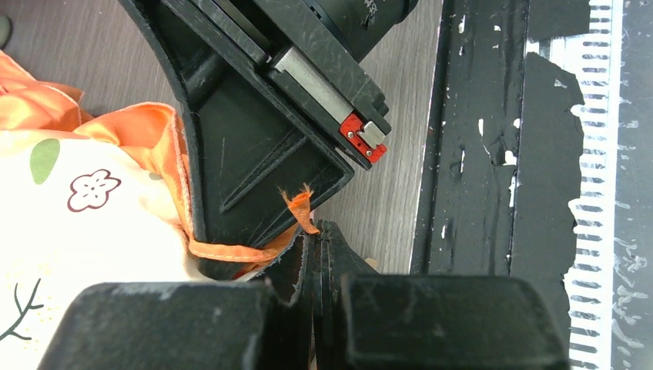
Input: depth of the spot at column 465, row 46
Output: 28.9 cm.
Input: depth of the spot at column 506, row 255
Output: 25.3 cm.
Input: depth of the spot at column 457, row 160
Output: 27.5 cm.
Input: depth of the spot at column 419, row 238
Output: 27.1 cm.
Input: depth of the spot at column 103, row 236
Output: 13.6 cm.
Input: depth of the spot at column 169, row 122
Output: 20.7 cm.
